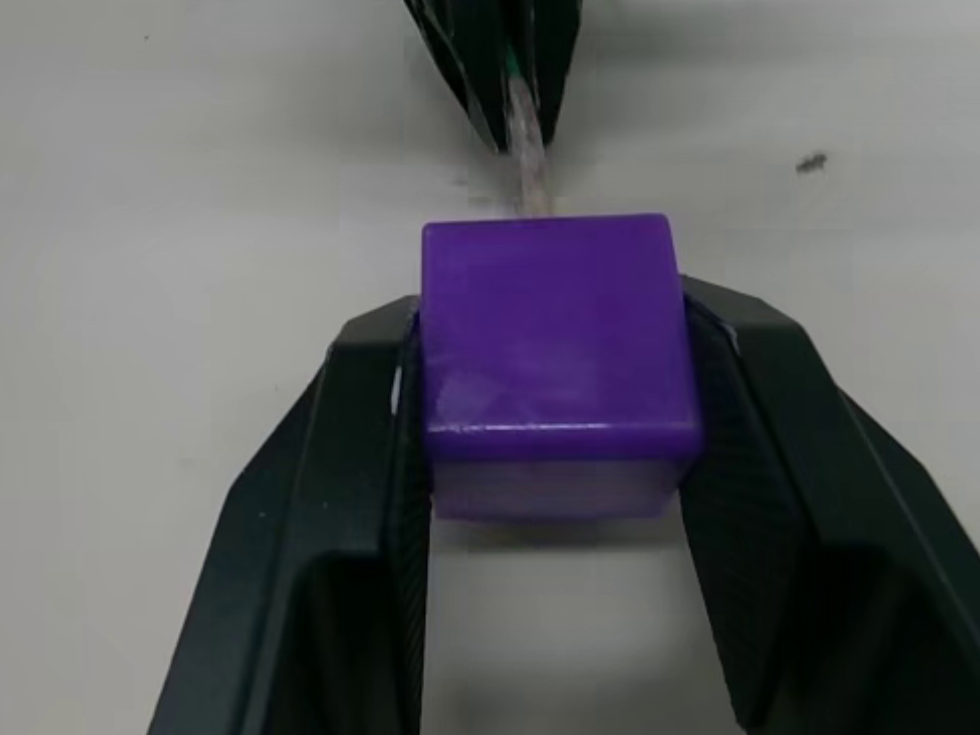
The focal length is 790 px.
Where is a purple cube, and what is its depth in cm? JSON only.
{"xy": [559, 332], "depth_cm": 8.2}
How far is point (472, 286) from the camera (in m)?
0.086
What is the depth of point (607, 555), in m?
0.092
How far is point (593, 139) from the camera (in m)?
0.127
